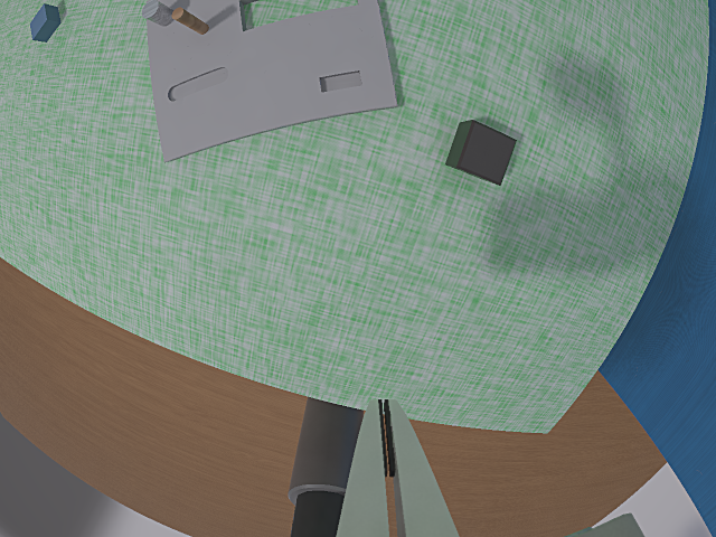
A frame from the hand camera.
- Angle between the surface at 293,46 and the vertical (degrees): 90
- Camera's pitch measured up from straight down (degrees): 22
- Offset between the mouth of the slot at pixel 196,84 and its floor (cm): 0.3
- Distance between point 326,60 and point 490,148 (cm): 10.6
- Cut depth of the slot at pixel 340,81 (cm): 0.5
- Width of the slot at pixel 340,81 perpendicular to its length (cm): 1.0
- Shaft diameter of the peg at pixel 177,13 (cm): 0.8
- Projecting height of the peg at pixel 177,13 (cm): 3.3
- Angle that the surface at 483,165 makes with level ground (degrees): 0
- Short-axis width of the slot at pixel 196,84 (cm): 1.1
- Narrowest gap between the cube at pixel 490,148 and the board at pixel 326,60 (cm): 3.9
